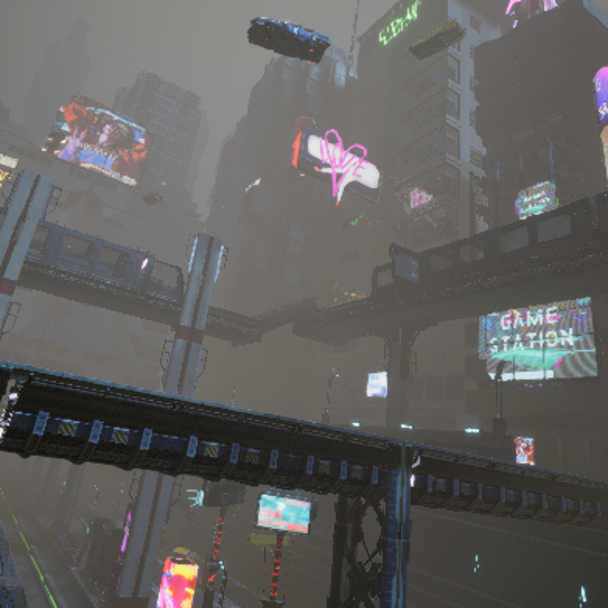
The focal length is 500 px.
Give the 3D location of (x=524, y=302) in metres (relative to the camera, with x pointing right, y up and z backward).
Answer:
(15.23, 0.41, -35.86)

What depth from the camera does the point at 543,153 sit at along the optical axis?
4642 centimetres

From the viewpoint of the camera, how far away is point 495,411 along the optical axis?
142ft

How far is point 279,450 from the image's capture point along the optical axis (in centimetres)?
1653

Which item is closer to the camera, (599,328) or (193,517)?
(599,328)

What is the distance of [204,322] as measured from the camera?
132ft

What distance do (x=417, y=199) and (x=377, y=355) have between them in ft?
68.5

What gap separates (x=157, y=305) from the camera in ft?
130

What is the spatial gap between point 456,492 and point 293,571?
90.3 ft

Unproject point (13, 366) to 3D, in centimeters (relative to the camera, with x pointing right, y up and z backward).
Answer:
(-680, -138, -1147)

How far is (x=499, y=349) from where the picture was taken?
43.8 meters

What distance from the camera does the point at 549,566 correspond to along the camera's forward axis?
26762 mm

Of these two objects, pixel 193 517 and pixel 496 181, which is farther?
pixel 193 517

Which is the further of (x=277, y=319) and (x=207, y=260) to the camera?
(x=277, y=319)

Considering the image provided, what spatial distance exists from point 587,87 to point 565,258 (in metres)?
25.9

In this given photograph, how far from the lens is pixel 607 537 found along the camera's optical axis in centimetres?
2476

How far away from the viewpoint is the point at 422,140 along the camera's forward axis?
221ft

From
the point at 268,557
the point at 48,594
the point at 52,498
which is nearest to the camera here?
the point at 48,594

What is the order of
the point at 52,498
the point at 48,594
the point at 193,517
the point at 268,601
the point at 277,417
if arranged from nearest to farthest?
the point at 277,417, the point at 268,601, the point at 48,594, the point at 193,517, the point at 52,498

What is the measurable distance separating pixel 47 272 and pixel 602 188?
47625mm

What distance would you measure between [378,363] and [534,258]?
3795 centimetres

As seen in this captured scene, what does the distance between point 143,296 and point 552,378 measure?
104ft

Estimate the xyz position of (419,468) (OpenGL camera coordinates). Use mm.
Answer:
(4056, -5741, -19087)
